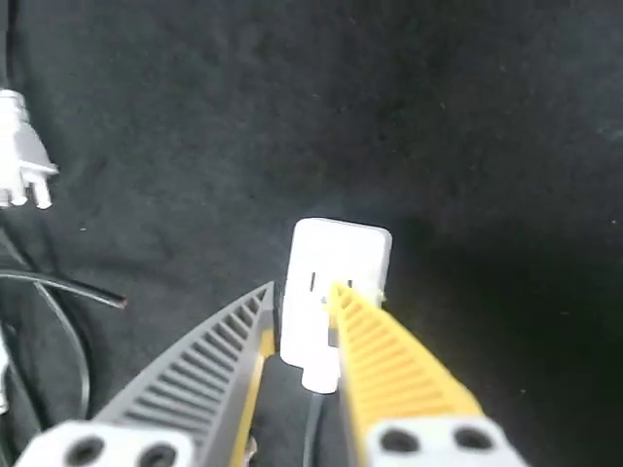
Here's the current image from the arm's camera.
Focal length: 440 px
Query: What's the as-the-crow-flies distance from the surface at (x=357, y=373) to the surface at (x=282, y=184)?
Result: approx. 9.1 cm
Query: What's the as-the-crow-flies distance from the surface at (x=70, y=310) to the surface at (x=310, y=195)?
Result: approx. 12.2 cm
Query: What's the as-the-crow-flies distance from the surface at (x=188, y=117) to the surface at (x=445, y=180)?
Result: approx. 10.5 cm
